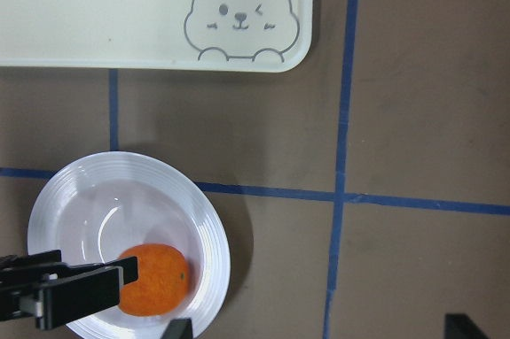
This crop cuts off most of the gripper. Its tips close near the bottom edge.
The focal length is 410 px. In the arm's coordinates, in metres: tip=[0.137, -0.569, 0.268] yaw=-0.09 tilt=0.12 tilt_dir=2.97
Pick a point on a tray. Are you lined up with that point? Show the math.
Tray: at (134, 17)
Going straight down, the gripper lands at: (328, 205)
Offset right in the image: about -0.193 m
Offset up in the image: about 0.198 m
Image right, in the arm's axes = (cos(yaw), sin(yaw)) = (cos(-0.09), sin(-0.09)) = (0.996, -0.090)
Image up, in the arm's axes = (-sin(yaw), cos(yaw)) = (0.090, 0.996)
Move = offset right * image right + offset up * image up = -0.193 * (0.996, -0.090) + 0.198 * (0.090, 0.996) = (-0.174, 0.215) m
Target = tip + move = (0.137, -0.569) + (-0.174, 0.215) = (-0.037, -0.354) m
Length of the move = sqrt((-0.174)^2 + 0.215^2) = 0.277 m
Lined up (within 0.02 m)? 0.277 >= 0.02, so no
